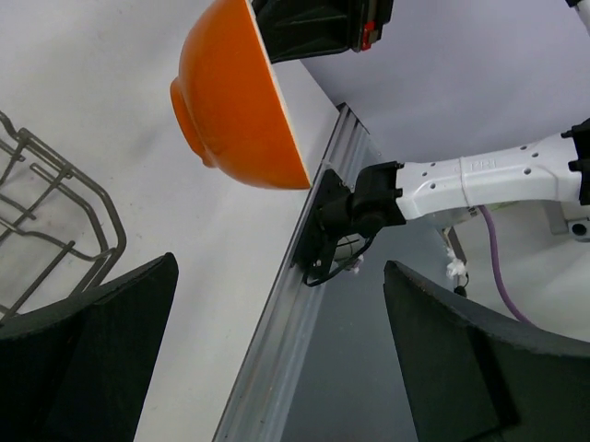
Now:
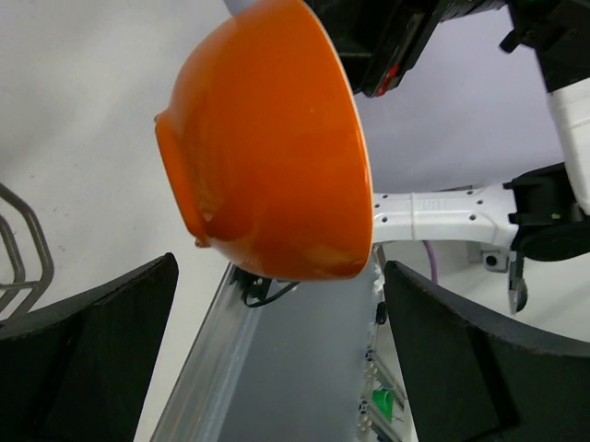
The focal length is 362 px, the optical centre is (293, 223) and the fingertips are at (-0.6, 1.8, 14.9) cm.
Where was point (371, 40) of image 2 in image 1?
[343, 4]
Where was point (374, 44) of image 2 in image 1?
[346, 6]
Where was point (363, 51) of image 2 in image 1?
[339, 13]
